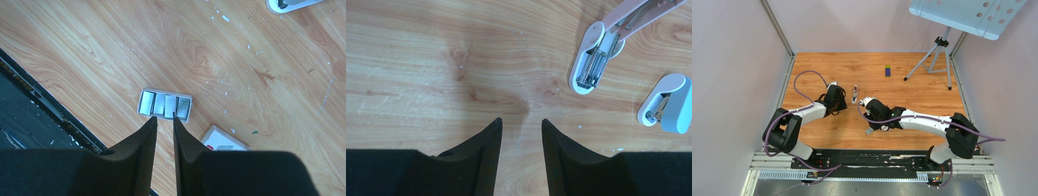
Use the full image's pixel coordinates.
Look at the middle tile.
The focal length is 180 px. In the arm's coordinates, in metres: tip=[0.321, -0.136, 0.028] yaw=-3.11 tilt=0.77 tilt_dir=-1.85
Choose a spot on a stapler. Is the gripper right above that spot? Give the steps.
Stapler: at (595, 61)
Spot straight below the gripper: (515, 116)
Offset right in the picture ≈ 0.071 m
Offset up in the picture ≈ 0.053 m
Picture right, in the arm's axes = (cos(yaw), sin(yaw)) = (cos(-3.11), sin(-3.11)) = (-1.000, -0.032)
Picture up, in the arm's axes = (-sin(yaw), cos(yaw)) = (0.032, -1.000)
Move = offset right × picture right + offset up × picture up = 0.071 × (-1.000, -0.032) + 0.053 × (0.032, -1.000) = (-0.069, -0.055) m
Target = tip + move = (0.321, -0.136) + (-0.069, -0.055) = (0.252, -0.191) m
Distance to move = √((-0.069)² + (-0.055)²) = 0.088 m
Lined up (within 0.02 m)? 0.088 ≥ 0.02, so no
